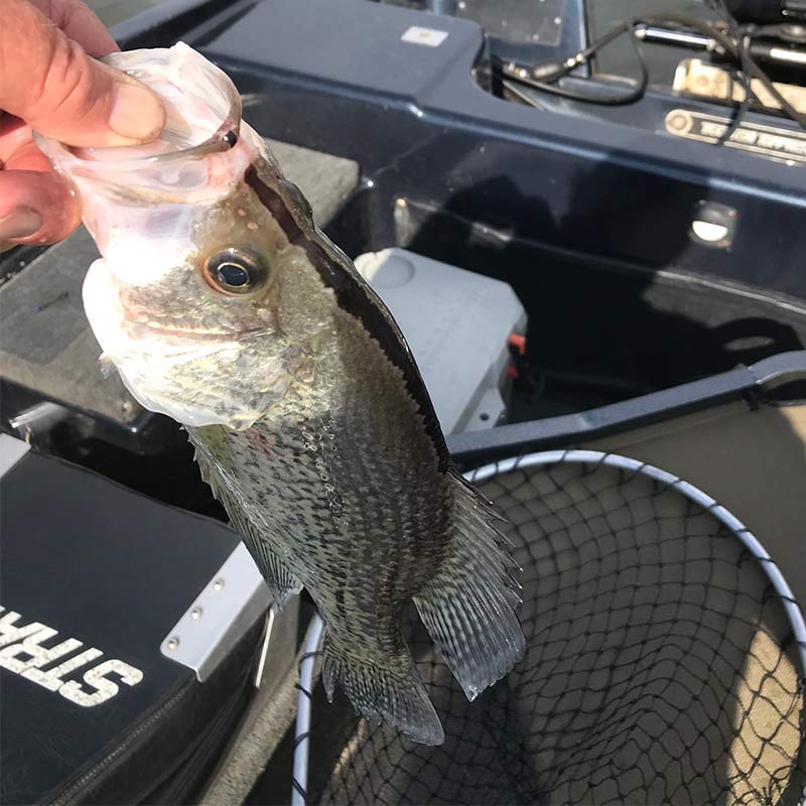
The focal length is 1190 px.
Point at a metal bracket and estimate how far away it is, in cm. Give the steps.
Position in the image: (219, 616)
Edge pixels: (182, 665), (255, 565)
Size in pixels = sqrt((255 - 182)^2 + (665 - 565)^2) = 124 px
Actual size: about 10.1 cm
Distance from the camera = focal length * actual size / size in pixels = 1190 * 10.1 / 124 = 96.9 cm
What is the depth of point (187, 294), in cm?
70.7
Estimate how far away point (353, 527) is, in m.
0.807
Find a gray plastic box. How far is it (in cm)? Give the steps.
Position in the image: (450, 331)
Edge pixels: (402, 249), (501, 418)
Size in pixels = sqrt((501 - 402)^2 + (418 - 249)^2) = 196 px
Actual size: about 21.8 cm
Distance from the camera = focal length * actual size / size in pixels = 1190 * 21.8 / 196 = 132.4 cm
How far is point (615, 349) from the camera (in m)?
1.474
